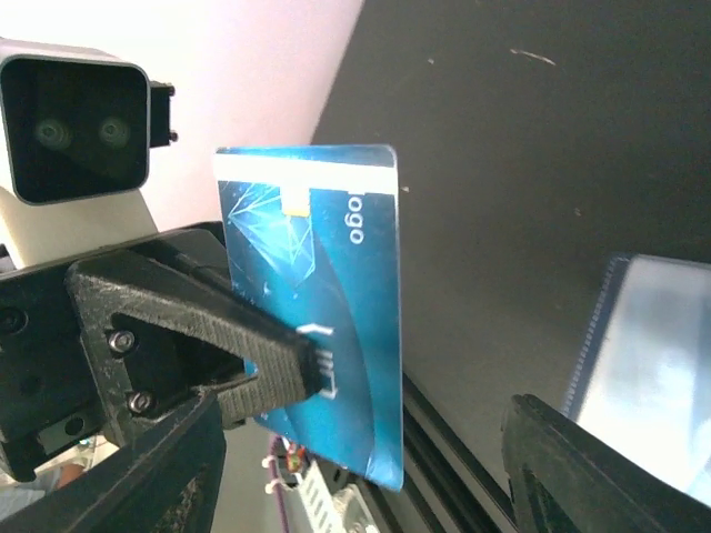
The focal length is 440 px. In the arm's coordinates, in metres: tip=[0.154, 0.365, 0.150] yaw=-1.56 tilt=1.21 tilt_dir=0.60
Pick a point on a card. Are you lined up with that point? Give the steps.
Card: at (334, 279)
Spot straight below the gripper: (396, 421)
Offset right in the picture ≈ 0.004 m
Offset up in the picture ≈ 0.029 m
Picture right, in the arm's axes = (cos(yaw), sin(yaw)) = (cos(-1.56), sin(-1.56)) = (0.011, -1.000)
Picture up, in the arm's axes = (-sin(yaw), cos(yaw)) = (1.000, 0.011)
Move = offset right × picture right + offset up × picture up = 0.004 × (0.011, -1.000) + 0.029 × (1.000, 0.011) = (0.029, -0.004) m
Goal = tip + move = (0.154, 0.365) + (0.029, -0.004) = (0.183, 0.361) m
Length of the move = √(0.029² + (-0.004)²) = 0.029 m
Lined up (within 0.02 m)? 0.029 ≥ 0.02, so no
